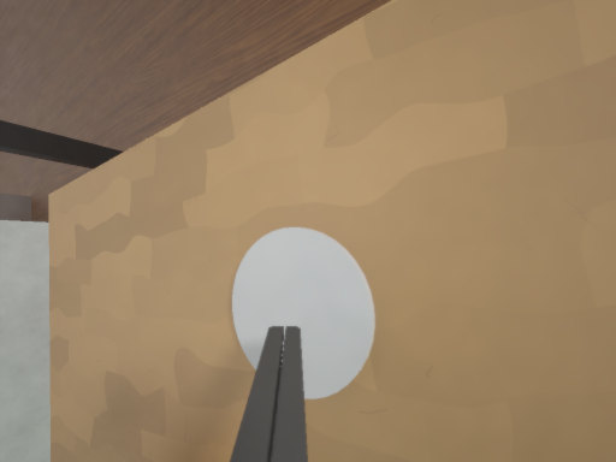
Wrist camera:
How far away from the viewer does the coaster at [309, 300] sit? around 14.1 cm
how far away is the spot at pixel [67, 214] from the camera in this shot around 31.1 cm
How far does the spot at pixel [284, 436] lie from the point of view of this shot? around 8.1 cm
Checking: how far is the coaster at [309, 300] from the spot at pixel [359, 247]? around 3.6 cm
how far away is the spot at pixel [359, 247] from the camera in this shot around 13.3 cm
